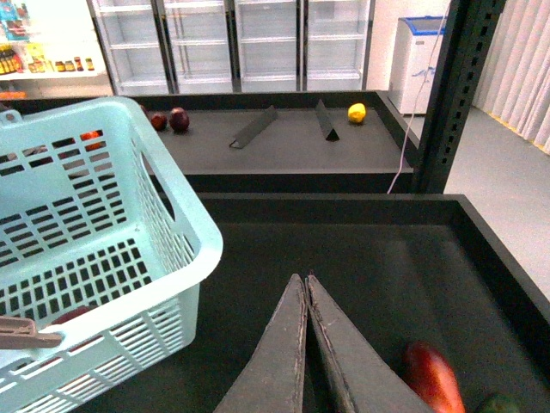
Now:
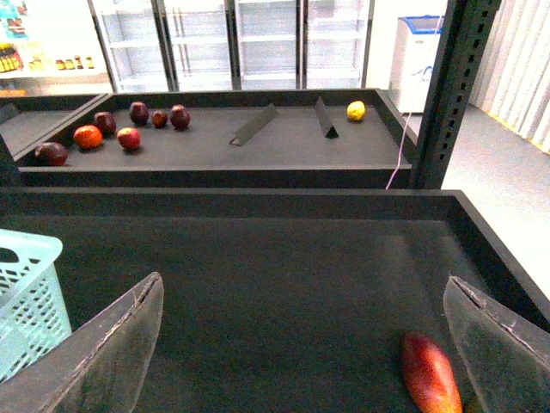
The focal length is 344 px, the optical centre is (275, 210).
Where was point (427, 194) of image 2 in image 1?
[429, 198]
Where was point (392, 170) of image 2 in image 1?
[394, 174]
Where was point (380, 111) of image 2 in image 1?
[381, 113]
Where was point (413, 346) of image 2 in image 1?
[417, 357]
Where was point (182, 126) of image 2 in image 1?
[182, 129]
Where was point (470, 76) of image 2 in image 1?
[473, 79]
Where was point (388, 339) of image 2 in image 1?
[391, 347]
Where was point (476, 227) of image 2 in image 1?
[480, 232]
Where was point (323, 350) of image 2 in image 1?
hidden
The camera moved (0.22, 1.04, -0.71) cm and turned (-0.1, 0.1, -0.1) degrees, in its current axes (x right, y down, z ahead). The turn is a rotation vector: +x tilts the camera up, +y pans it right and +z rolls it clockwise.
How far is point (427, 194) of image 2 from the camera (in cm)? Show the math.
In image 1: (429, 198)
Lens distortion: small
Without the rotation = (429, 198) rotated by (0.1, -0.1, 0.1) degrees = (428, 198)
Disparity in y = 198 - 194 = 4 px, too small to triangulate
Depth ~ 77.7 cm
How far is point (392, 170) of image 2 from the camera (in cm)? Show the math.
In image 1: (394, 174)
Lens distortion: small
Without the rotation = (394, 174) rotated by (0.1, -0.1, 0.1) degrees = (393, 174)
Disparity in y = 174 - 170 = 4 px, too small to triangulate
Depth ~ 85.9 cm
